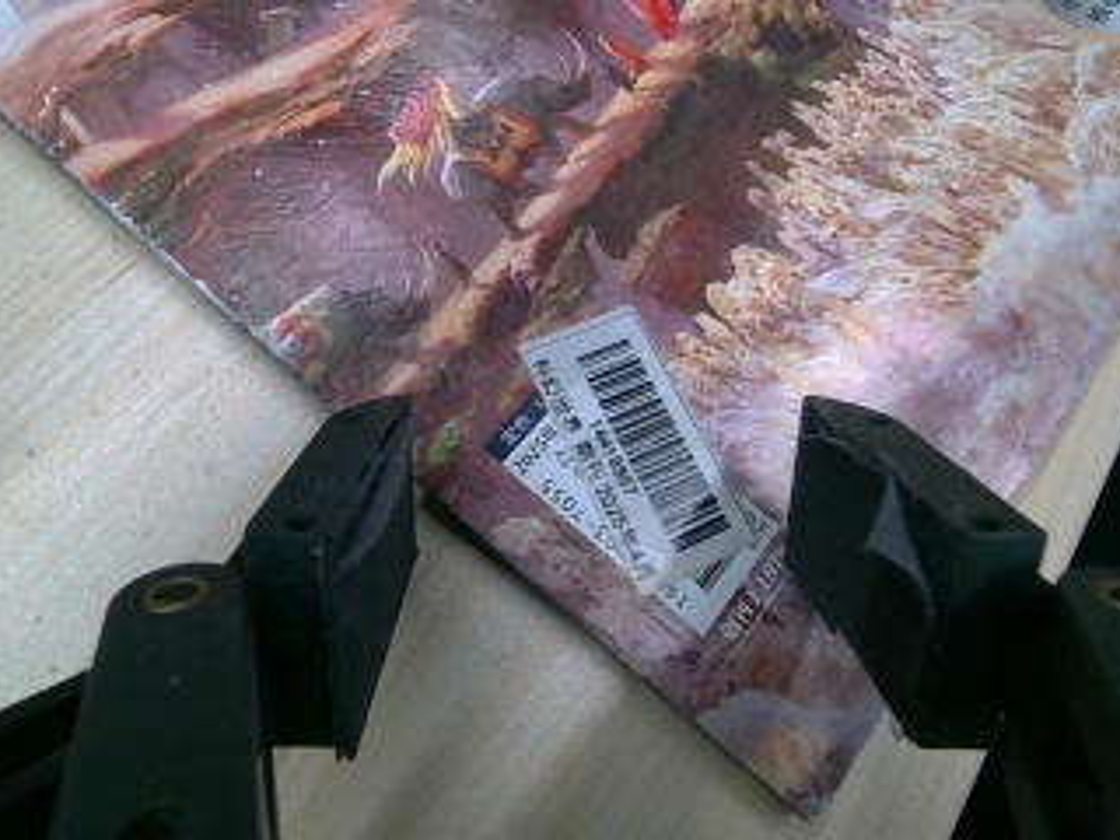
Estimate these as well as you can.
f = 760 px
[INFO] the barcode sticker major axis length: 4.2 cm
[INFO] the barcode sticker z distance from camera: 11.6 cm
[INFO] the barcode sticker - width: 2.0 cm
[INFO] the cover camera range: 13.0 cm
